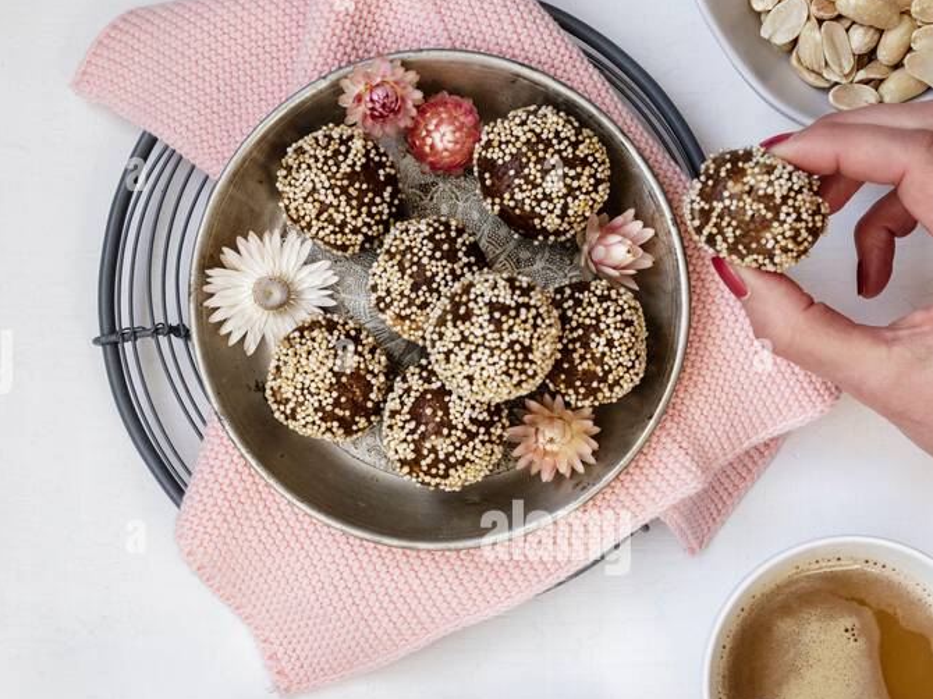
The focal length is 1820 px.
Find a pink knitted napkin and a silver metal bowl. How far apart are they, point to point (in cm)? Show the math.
Pink knitted napkin: pixel (209, 107), depth: about 60.9 cm
Silver metal bowl: pixel (361, 462), depth: about 61.7 cm
Difference across the image: about 12.8 cm
Depth difference = 61.7 - 60.9 = 0.8 cm
Total distance = sqrt(difference across the image^2 + depth difference^2) = sqrt(12.8^2 + 0.8^2) = 12.8 cm
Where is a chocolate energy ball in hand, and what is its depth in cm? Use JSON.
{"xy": [756, 209], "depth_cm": 55.0}
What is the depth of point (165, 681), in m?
0.647
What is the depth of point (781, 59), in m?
0.619
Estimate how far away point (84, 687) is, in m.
0.650
